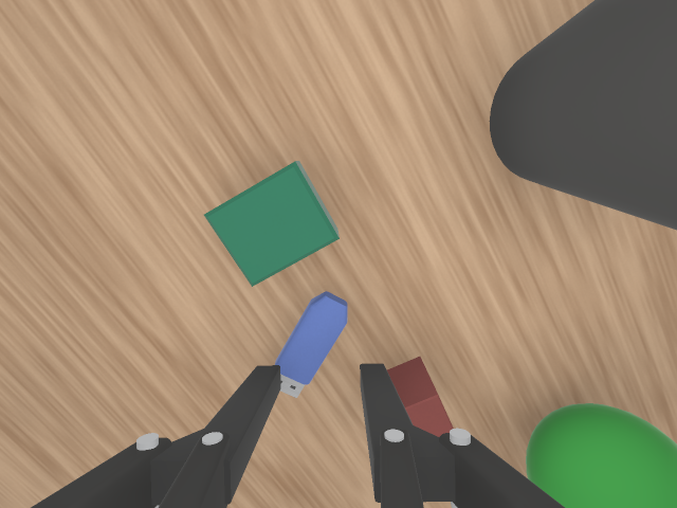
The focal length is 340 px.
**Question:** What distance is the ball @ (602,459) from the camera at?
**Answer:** I'd say 12.0 cm.

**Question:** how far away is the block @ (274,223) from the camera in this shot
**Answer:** About 11.2 cm from the camera.

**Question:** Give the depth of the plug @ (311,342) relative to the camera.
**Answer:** 13.6 cm, roughly.

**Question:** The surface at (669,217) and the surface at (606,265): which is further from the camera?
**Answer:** My answer is the surface at (606,265).

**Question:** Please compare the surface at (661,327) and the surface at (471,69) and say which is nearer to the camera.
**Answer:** The surface at (471,69) is nearer the lens.

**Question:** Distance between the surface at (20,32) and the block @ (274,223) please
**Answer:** Roughly 10.4 cm.

